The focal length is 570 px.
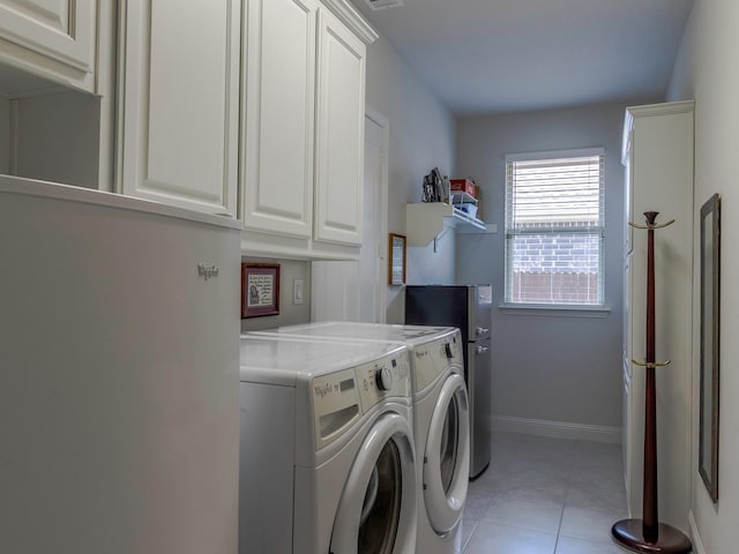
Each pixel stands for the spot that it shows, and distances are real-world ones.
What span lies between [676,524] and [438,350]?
176cm

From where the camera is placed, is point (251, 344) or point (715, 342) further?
point (715, 342)

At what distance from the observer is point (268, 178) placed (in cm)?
173

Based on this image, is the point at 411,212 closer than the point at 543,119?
Yes

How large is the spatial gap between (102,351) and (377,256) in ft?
8.51

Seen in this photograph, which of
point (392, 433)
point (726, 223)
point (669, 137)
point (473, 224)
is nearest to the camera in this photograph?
point (392, 433)

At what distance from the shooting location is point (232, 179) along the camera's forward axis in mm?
1563

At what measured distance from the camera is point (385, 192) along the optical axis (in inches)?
132

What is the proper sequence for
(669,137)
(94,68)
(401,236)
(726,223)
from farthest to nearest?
(401,236) > (669,137) > (726,223) > (94,68)

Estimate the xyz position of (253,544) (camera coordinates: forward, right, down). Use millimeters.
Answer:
(1200, -245, 564)

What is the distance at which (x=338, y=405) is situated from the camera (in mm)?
1262

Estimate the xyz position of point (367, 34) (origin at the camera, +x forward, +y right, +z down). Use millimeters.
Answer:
(2404, -7, -1028)

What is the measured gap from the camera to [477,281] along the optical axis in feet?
15.9

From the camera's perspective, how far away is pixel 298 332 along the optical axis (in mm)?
2115

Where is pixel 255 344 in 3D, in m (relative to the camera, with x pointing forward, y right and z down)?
(1.69, -0.34, 0.20)

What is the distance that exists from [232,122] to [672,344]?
239 cm

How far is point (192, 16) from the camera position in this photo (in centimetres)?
139

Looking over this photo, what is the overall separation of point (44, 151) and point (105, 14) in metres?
0.31

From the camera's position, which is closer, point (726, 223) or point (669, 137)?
point (726, 223)

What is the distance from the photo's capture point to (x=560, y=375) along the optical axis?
181 inches

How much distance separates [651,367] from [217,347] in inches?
96.2

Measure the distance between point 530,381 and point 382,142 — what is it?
247cm

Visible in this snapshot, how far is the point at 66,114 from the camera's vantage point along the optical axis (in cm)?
116
